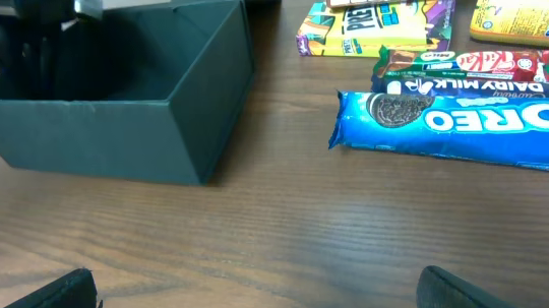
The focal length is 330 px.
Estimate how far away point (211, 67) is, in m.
0.263
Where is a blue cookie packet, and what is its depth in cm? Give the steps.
Position in the image: (516, 132)
Opposite edges: (454, 157), (456, 97)
Size in pixels = √((456 − 454)² + (157 − 97)²) = 60 px
Physical size ≈ 4.2 cm
Distance = focal length × physical size ÷ size in pixels = 330 × 4.2 ÷ 60 = 23.1 cm
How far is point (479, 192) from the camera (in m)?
0.225
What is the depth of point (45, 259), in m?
0.274
